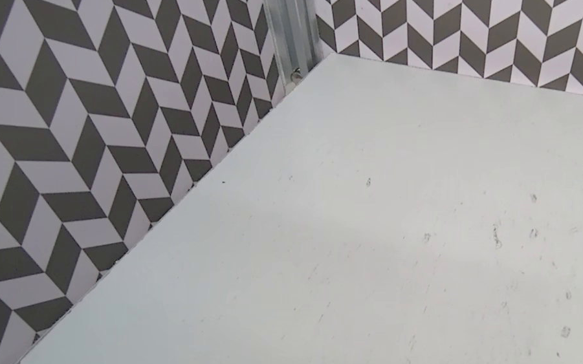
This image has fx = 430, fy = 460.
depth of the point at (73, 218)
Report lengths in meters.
approx. 0.341 m
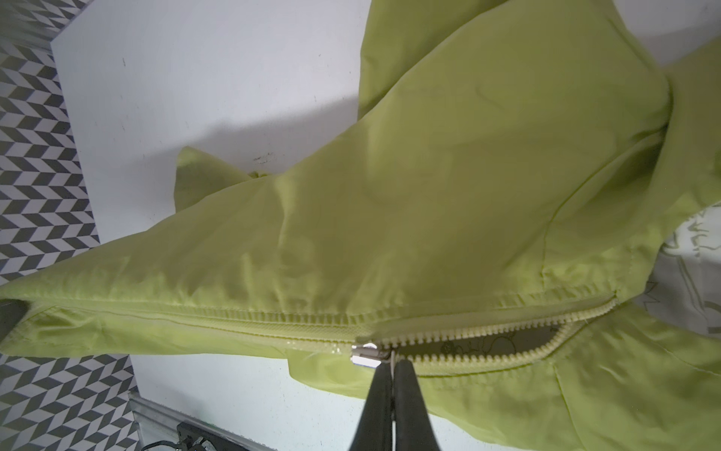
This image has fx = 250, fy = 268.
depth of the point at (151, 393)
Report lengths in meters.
approx. 0.548 m
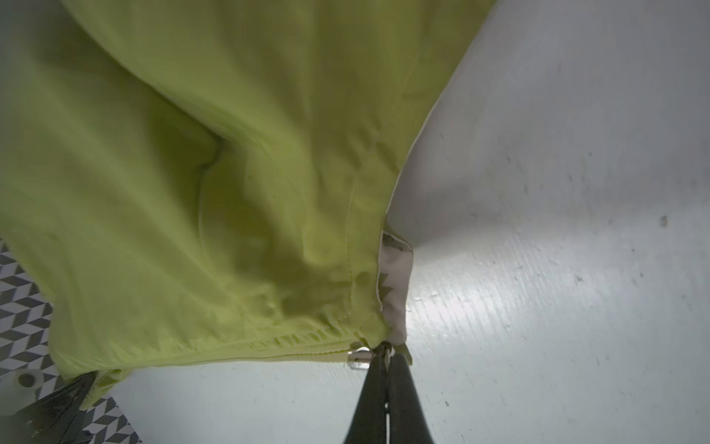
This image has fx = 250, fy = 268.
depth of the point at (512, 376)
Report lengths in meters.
approx. 0.127 m
